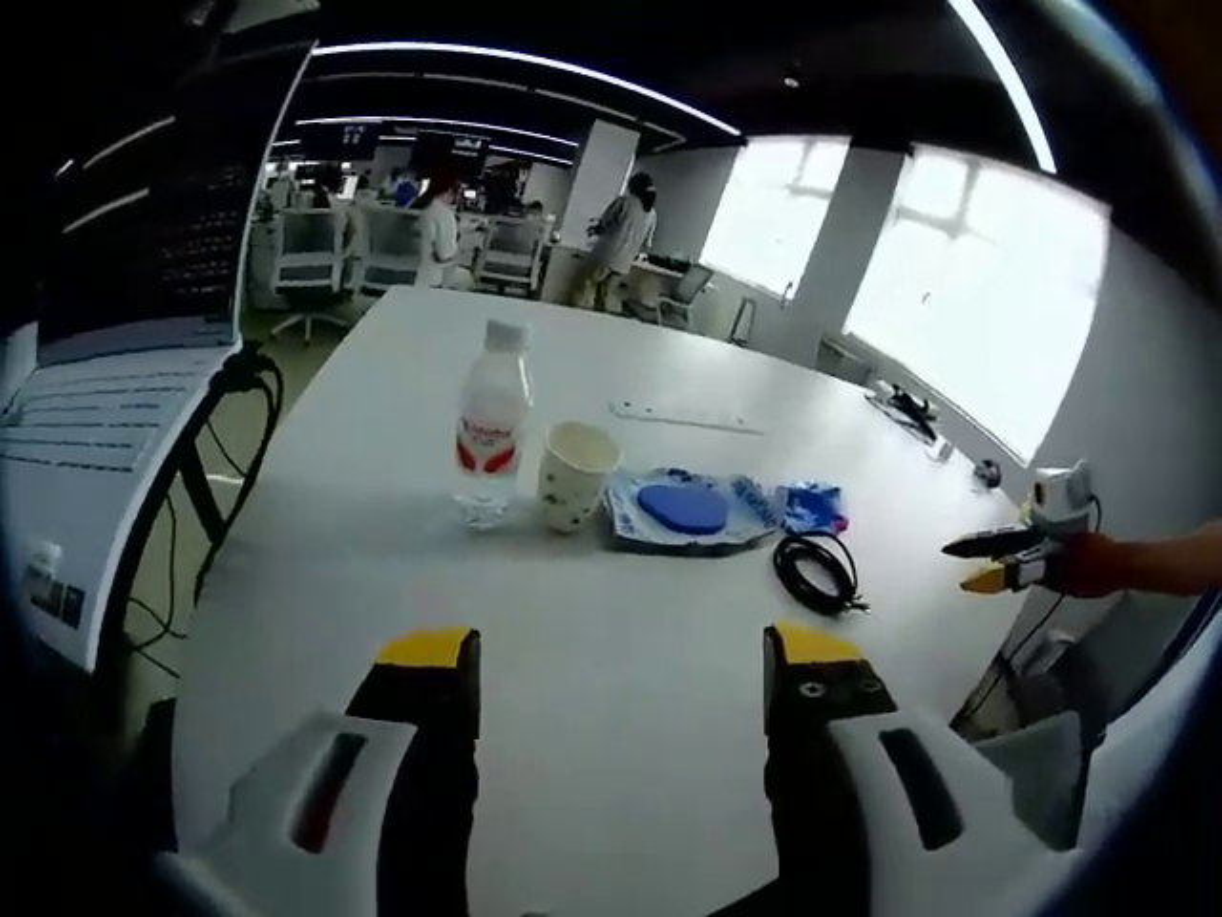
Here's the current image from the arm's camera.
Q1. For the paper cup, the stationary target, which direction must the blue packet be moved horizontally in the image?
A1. left

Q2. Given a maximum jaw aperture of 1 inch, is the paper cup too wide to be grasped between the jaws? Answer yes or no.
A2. Yes.

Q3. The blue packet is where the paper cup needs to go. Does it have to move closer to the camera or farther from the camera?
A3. farther

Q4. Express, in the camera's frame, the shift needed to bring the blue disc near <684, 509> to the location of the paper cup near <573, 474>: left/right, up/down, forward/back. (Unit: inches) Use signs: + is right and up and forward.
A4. (-4.1, 1.6, -4.3)

